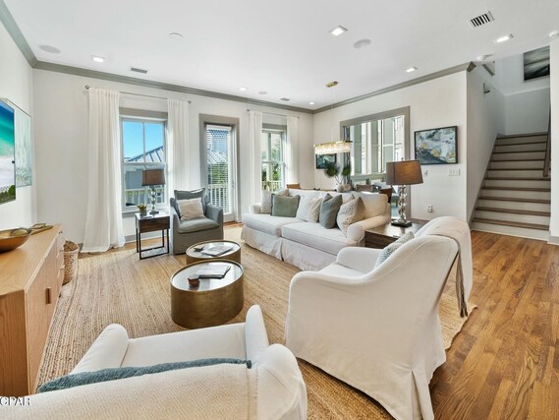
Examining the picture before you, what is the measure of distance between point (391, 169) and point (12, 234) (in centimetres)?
352

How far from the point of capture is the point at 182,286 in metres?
2.16

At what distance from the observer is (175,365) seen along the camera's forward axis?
53 cm

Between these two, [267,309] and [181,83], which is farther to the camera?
[181,83]

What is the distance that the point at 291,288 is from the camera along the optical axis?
66.3 inches

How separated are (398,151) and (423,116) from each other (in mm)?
2120

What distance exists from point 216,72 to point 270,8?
1.94 metres

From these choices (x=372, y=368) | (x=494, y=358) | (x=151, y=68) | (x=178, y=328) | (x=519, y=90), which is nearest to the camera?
(x=372, y=368)

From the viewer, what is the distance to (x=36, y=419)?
0.35 m

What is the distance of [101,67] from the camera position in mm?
4163

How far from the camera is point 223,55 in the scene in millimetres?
3924

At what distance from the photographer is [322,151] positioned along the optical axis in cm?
550

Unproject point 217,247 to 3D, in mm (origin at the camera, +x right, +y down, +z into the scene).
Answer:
(-714, 429, 3095)

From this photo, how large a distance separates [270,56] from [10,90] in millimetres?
3179

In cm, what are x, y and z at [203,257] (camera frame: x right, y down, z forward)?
(-79, 49, 280)

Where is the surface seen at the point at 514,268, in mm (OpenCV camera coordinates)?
(2836, 702, 3328)

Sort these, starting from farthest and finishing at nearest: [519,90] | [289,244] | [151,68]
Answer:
[519,90] → [151,68] → [289,244]

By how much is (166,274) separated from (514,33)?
540 cm

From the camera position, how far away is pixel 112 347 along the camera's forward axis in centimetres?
109

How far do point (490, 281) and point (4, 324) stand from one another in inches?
155

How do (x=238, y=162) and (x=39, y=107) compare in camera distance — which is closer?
(x=39, y=107)

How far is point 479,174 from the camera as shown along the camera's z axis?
5462 mm

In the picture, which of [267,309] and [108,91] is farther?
[108,91]
